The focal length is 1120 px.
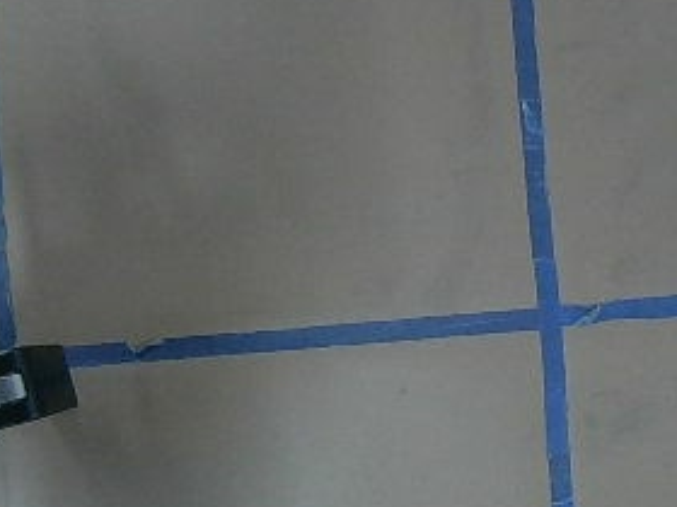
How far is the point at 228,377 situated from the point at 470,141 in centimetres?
15.2

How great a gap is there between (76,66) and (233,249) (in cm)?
10.7

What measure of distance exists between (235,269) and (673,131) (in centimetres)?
20.6

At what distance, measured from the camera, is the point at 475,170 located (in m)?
0.503

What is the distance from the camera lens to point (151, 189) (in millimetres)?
518

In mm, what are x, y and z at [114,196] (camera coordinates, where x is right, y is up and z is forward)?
(-99, 25, 520)

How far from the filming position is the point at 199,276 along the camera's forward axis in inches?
20.29

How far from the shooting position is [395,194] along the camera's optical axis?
0.507 metres

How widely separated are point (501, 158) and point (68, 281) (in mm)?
202

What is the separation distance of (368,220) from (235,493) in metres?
0.138

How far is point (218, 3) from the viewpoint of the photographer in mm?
516

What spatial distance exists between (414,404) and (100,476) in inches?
5.75

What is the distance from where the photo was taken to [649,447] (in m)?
0.494

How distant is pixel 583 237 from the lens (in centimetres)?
49.8

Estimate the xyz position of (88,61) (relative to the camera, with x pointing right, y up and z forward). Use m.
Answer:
(-0.111, 0.085, 0.521)

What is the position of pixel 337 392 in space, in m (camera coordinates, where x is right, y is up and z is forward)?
(0.000, -0.063, 0.509)

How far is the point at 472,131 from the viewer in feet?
1.652

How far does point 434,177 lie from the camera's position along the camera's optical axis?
1.657 feet
